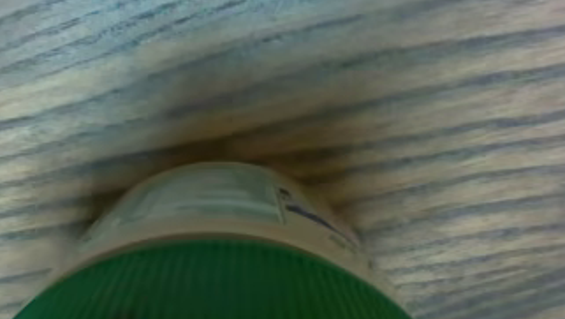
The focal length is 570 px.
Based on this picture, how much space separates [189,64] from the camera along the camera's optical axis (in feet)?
0.406

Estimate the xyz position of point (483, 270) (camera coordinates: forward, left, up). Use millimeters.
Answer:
(137, -46, -26)

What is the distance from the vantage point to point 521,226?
136mm

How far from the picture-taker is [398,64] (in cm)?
12.8

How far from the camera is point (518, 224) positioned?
0.136 metres

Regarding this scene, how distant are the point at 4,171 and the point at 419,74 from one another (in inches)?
3.71

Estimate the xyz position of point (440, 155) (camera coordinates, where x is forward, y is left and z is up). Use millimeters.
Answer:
(132, -34, 0)

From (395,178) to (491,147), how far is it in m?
0.022

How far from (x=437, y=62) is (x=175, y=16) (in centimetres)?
5.6

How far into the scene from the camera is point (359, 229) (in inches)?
5.23

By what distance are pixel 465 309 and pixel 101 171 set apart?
91 mm

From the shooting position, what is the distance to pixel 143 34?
0.400 feet

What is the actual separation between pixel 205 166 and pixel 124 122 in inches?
0.81

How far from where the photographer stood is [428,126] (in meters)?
0.131

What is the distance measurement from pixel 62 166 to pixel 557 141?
10.9 centimetres

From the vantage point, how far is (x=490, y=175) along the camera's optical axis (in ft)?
0.438

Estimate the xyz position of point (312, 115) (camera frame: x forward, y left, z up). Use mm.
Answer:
(128, -6, 9)

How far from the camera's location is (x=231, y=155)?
0.419 ft

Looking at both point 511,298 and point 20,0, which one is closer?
point 20,0
